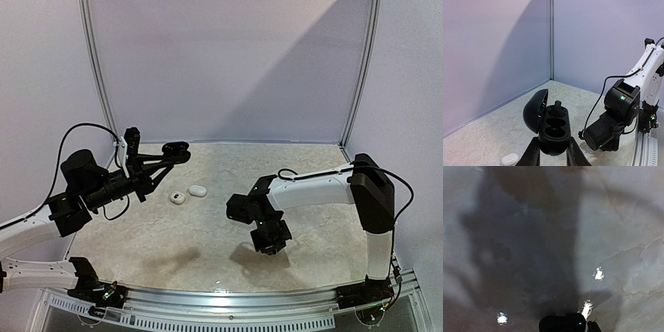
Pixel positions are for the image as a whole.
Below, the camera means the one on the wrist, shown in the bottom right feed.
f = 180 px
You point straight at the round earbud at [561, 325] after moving 0.008 metres to the left and 0.005 metres up.
